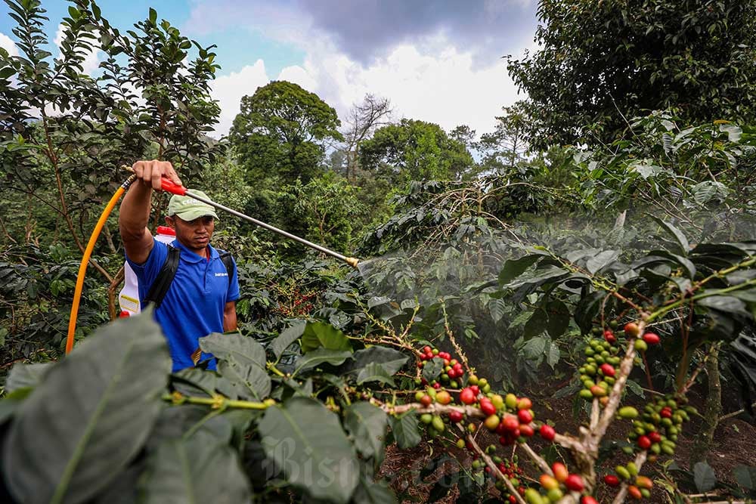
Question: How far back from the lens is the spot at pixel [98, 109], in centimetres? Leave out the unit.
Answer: 227

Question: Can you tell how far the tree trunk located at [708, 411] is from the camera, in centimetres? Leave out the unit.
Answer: 171

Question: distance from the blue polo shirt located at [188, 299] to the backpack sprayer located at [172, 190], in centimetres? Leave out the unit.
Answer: 50

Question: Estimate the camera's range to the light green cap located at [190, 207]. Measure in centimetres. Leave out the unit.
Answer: 173

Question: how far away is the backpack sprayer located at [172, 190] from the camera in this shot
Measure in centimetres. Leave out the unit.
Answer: 151

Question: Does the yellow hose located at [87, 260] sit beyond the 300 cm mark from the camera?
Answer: no

